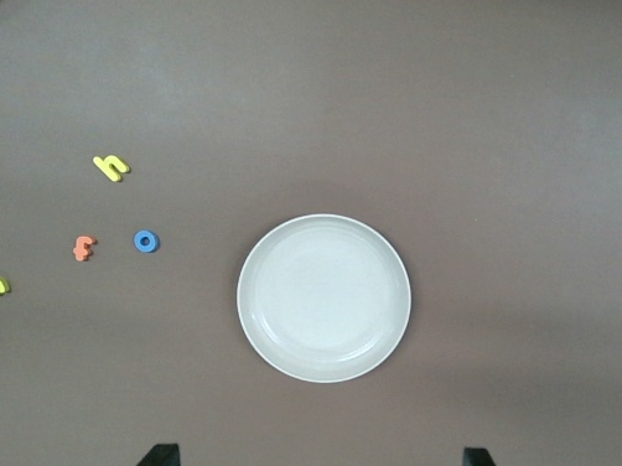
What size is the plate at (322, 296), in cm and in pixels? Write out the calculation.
Real size ≈ 19.9 cm
Opposite edges: (237, 298), (410, 298)
Apparent size = 410 - 237 = 173 px
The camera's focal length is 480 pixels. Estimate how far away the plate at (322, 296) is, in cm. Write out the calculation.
Depth = focal length · real size / apparent size = 480 · 19.9 / 173 = 55.2 cm
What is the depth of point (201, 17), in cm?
51.0
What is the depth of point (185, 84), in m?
0.525
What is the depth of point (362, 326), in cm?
57.2
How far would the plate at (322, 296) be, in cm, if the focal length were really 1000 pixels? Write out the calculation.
Depth = focal length · real size / apparent size = 1000 · 19.9 / 173 = 115.0 cm
